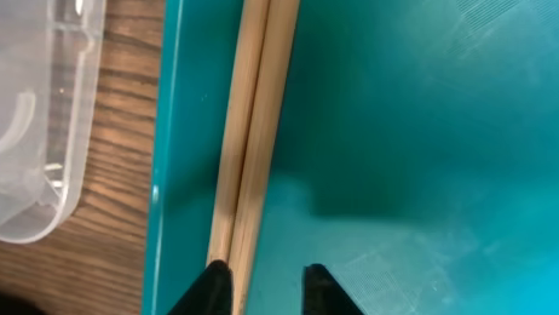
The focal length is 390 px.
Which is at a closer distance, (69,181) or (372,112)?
(372,112)

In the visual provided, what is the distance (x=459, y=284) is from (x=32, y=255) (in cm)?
14.6

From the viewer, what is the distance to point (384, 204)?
0.356 feet

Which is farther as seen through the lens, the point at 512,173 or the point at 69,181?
the point at 69,181

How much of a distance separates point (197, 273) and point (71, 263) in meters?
0.054

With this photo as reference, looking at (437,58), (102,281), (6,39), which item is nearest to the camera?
(437,58)

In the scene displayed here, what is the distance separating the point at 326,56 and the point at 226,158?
3.9 centimetres

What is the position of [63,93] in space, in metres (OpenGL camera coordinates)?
(-0.067, 0.020, -0.118)

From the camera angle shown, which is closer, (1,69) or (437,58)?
(437,58)

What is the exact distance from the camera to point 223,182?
0.112m

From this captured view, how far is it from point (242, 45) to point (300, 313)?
0.082 meters

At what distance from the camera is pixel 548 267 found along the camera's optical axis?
10.5 cm

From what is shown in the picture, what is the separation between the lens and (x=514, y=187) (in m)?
0.100

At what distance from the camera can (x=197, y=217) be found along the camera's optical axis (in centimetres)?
11.5

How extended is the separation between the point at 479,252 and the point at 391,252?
23 millimetres

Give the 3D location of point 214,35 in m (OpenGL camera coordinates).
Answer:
(-0.017, 0.031, -0.099)

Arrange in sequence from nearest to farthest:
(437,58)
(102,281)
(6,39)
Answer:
(437,58), (6,39), (102,281)

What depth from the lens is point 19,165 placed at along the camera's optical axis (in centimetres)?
12.7

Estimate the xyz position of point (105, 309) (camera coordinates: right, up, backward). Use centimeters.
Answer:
(-6.4, -5.6, -14.5)

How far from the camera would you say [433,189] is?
104mm

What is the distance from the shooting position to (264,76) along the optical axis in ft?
0.334

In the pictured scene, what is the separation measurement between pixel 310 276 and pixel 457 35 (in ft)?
0.216

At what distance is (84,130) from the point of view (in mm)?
123
